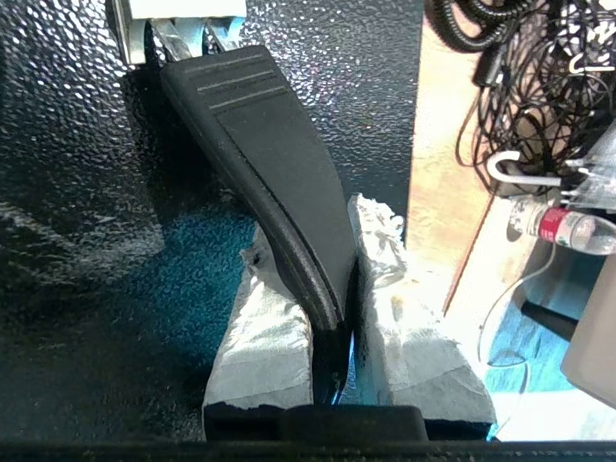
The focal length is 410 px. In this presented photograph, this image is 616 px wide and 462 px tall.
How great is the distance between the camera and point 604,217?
78.9cm

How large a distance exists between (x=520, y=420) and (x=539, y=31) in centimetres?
101.3

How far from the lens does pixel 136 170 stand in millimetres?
217

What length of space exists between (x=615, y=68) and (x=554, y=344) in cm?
71.5

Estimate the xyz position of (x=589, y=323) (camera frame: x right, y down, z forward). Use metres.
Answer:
(0.534, 0.176, 0.811)

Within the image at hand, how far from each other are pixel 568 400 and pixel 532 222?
851 millimetres

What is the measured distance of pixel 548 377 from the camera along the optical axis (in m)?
1.197

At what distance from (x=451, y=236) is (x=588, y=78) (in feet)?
1.224

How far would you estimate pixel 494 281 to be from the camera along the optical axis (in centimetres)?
87.8

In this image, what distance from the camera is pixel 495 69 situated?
66.8 cm

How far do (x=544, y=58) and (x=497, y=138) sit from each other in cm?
14.5

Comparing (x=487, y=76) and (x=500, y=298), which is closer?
(x=487, y=76)

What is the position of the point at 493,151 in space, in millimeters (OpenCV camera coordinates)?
(324, -141, 746)

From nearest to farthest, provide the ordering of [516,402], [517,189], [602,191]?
[602,191], [517,189], [516,402]

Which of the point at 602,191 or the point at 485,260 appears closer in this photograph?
the point at 602,191

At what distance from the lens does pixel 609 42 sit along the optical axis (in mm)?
733

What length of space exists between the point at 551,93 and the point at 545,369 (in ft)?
2.530

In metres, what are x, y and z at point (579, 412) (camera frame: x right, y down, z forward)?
(0.914, 0.616, 1.438)

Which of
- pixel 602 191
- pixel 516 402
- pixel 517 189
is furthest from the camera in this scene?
pixel 516 402

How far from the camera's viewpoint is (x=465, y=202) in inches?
29.33

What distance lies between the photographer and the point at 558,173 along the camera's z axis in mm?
757

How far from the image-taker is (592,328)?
2.637ft

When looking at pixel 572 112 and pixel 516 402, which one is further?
pixel 516 402
